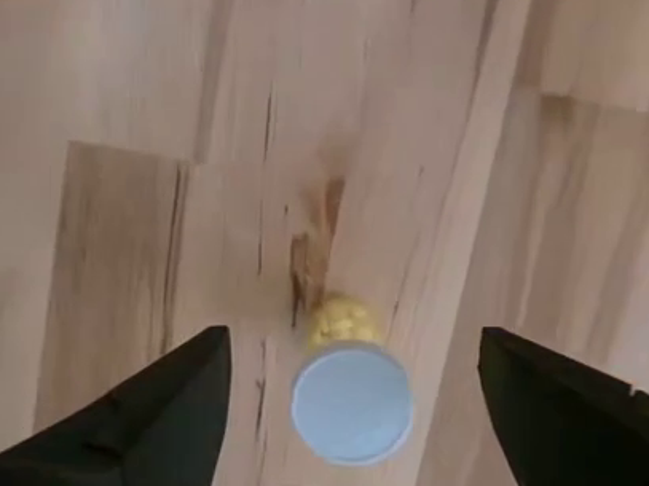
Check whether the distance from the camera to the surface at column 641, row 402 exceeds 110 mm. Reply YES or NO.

NO.

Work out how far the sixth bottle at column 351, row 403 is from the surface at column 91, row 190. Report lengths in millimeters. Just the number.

110

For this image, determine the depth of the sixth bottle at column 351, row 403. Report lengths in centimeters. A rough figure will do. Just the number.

11

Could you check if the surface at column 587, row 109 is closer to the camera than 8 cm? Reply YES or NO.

NO.

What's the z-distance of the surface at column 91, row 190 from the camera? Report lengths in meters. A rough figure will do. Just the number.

0.16

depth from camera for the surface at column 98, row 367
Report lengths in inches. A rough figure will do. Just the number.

7

